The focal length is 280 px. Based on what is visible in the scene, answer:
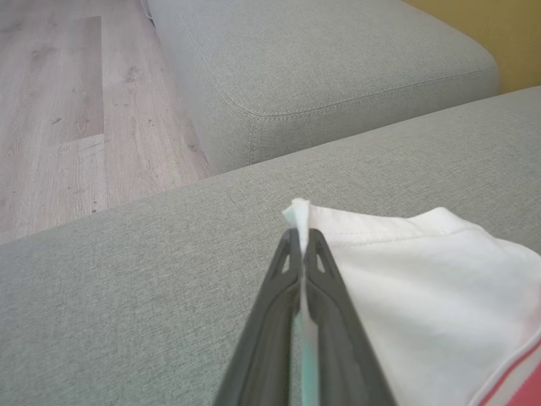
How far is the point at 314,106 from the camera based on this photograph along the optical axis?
38.4 centimetres

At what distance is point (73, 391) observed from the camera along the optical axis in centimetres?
14.1

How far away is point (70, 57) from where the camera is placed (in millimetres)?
1316

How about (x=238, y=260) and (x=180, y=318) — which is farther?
(x=238, y=260)

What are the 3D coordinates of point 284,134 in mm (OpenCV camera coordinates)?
(19, -94, 381)

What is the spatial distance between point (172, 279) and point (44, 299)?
0.08 m

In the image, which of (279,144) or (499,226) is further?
(279,144)

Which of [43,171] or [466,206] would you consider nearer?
[466,206]

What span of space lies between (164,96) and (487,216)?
3.643ft

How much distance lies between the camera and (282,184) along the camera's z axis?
238 mm

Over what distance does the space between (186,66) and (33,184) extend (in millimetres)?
585

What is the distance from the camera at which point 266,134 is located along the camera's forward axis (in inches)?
15.05

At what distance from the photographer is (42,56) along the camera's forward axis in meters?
1.34

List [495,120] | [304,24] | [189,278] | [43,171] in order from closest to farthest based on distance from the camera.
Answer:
[189,278] → [495,120] → [304,24] → [43,171]

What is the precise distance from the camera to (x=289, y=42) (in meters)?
0.45

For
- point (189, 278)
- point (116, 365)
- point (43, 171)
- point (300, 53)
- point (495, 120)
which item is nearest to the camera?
point (116, 365)

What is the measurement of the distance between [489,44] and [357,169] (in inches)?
22.31

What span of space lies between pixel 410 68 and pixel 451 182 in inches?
11.84

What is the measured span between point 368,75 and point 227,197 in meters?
0.32

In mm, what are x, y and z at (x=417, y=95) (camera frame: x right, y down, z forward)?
(237, -174, 423)

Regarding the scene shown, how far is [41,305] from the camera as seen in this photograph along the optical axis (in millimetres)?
177

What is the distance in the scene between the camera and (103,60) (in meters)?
1.28

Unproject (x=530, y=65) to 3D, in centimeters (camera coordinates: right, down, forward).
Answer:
(50.5, -27.2, 47.5)
